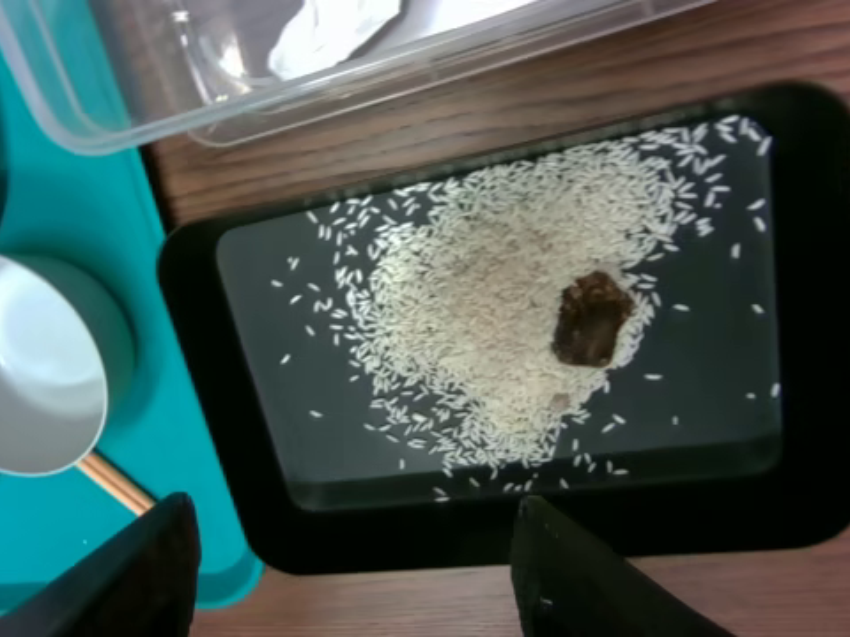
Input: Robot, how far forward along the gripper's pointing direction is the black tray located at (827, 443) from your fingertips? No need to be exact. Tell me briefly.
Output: Close to 13 centimetres.
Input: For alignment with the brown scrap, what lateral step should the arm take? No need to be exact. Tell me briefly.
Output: About 10 centimetres to the right.
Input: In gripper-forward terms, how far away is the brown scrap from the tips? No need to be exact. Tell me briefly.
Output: Around 16 centimetres forward.
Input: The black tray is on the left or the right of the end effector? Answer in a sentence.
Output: Pretty sure it's right.
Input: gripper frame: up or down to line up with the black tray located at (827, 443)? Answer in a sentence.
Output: Move down.
